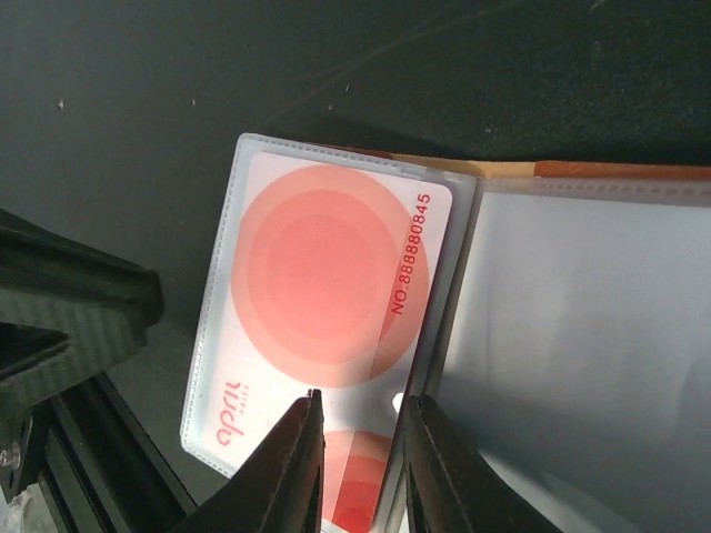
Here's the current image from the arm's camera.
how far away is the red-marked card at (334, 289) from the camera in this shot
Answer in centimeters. 11 centimeters.
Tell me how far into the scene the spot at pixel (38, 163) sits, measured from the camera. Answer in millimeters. 301 millimeters.
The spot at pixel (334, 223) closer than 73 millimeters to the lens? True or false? False.
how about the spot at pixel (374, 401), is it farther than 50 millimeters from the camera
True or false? True.
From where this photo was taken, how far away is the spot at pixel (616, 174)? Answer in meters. 0.08 meters.
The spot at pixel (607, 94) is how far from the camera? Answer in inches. 3 inches.
